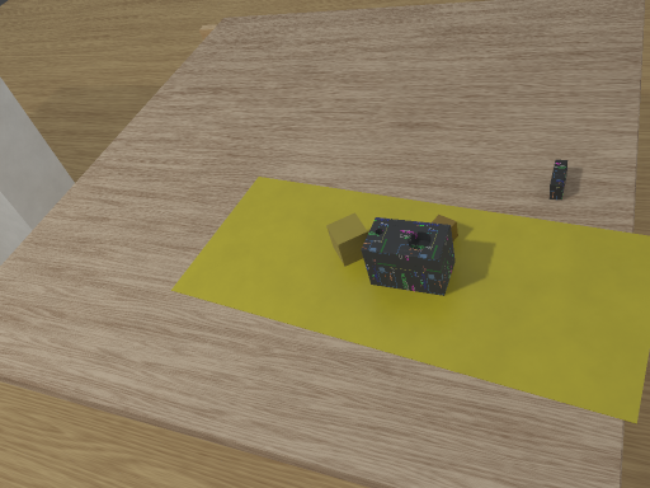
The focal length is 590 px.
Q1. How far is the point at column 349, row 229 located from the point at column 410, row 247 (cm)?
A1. 11.1

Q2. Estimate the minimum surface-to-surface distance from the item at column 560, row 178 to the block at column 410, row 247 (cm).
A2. 18.6

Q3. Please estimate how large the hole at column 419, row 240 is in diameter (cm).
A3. 3.3

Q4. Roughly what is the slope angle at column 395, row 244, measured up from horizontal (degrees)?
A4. 0

